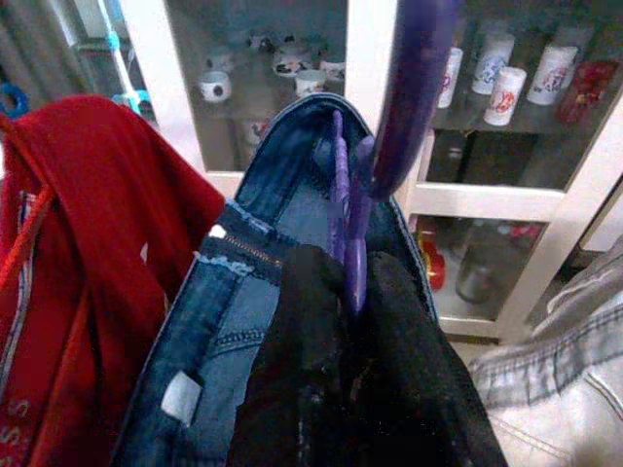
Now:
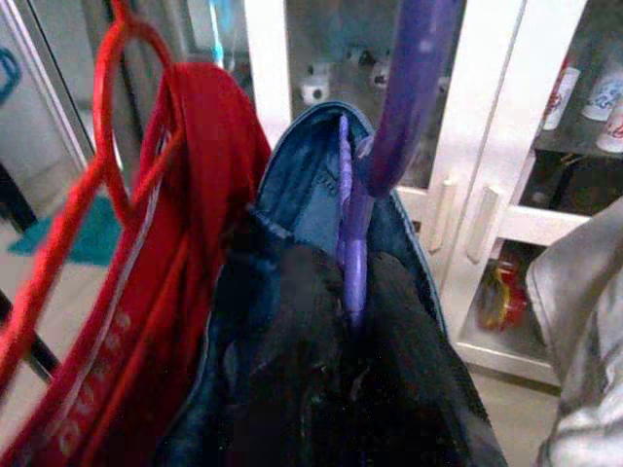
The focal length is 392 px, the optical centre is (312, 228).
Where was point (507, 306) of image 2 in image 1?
[429, 273]
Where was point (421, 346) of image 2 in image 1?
on the gripper
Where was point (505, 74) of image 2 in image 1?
hidden
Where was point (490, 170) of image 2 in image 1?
hidden
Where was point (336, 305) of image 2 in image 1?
on the gripper
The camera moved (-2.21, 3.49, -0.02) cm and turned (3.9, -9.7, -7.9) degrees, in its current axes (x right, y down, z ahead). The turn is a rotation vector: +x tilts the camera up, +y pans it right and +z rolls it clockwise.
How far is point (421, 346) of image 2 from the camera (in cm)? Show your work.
In image 1: it moves with the camera, so can't triangulate
Depth: about 6.5 cm
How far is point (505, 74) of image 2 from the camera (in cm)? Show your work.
In image 1: hidden, so can't triangulate
Depth: about 48.2 cm
